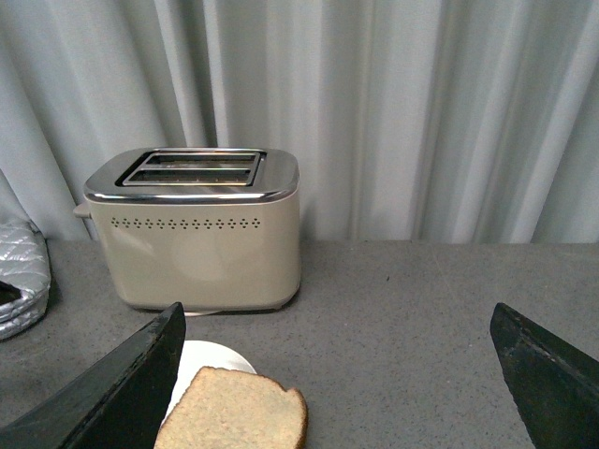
- Once the photo is flipped top to bottom, which side of the frame holds the toaster at x=197, y=224, left or right?
- left
- A card covers exactly one half of the image, left or right. Which half must it be if the toaster at x=197, y=224 is hidden?
- left
